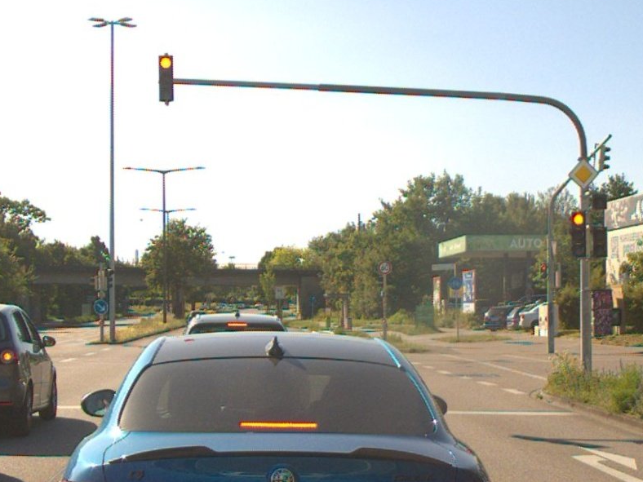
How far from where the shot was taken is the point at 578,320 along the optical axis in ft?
207

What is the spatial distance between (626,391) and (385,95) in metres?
7.78

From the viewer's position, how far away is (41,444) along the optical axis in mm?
15007

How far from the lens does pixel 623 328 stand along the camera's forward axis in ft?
184

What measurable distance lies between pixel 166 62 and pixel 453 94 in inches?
212

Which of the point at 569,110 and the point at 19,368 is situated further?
the point at 569,110

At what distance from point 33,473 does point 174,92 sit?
13221 millimetres

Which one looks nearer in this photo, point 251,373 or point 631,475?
point 251,373

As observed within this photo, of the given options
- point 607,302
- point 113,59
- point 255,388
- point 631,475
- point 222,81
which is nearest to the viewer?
point 255,388

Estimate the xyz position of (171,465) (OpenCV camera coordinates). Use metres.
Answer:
(-0.52, 0.74, 4.55)

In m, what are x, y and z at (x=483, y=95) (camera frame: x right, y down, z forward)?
(3.05, -2.62, 25.09)

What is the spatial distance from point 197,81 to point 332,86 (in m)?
2.54

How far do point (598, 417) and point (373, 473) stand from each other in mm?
16114

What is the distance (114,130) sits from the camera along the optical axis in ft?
200

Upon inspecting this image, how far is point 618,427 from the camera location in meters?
18.5

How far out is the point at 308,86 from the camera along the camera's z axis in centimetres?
2488

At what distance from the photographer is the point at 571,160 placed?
2516cm

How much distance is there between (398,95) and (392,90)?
0.17 m

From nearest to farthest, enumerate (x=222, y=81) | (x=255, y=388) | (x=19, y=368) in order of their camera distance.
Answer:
(x=255, y=388)
(x=19, y=368)
(x=222, y=81)

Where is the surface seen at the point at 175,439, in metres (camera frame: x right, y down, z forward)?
(-0.53, 0.69, 4.76)

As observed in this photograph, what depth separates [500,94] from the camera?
989 inches

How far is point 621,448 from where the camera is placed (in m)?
15.6

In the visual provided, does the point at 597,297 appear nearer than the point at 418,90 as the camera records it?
No
